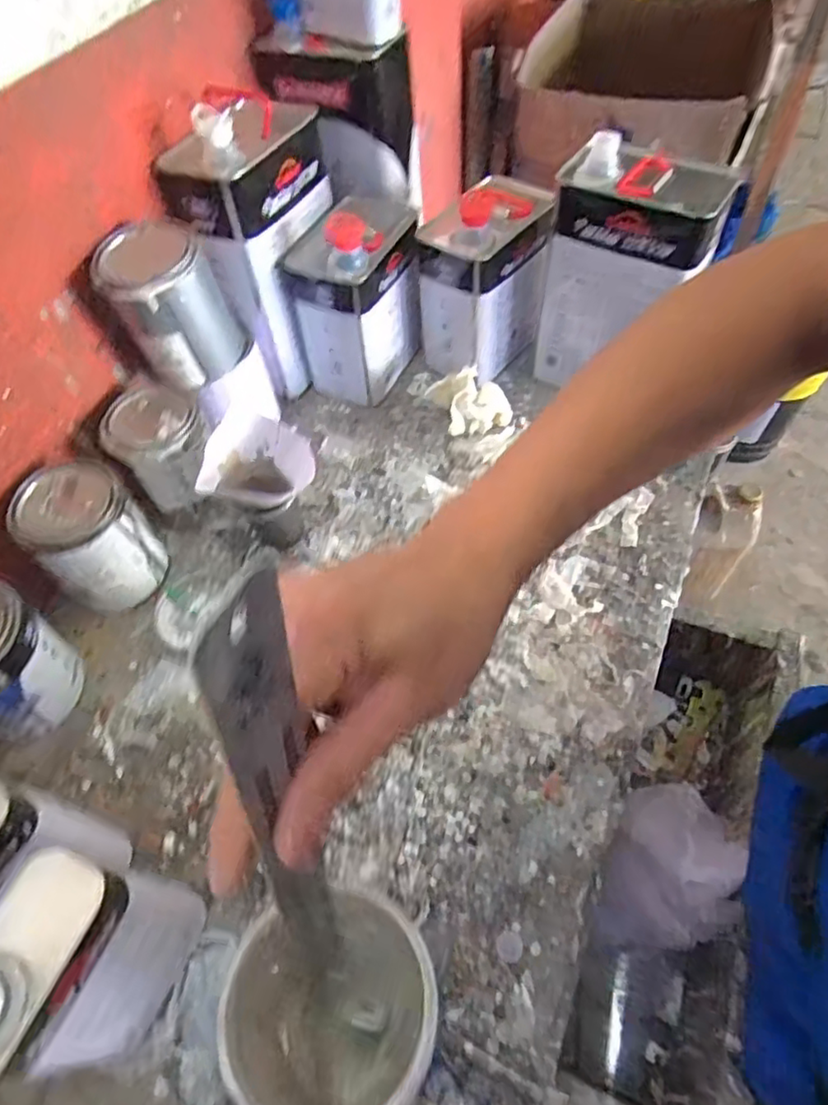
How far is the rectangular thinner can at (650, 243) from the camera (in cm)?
75.2
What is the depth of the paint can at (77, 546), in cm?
66.2
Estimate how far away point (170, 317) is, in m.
0.634
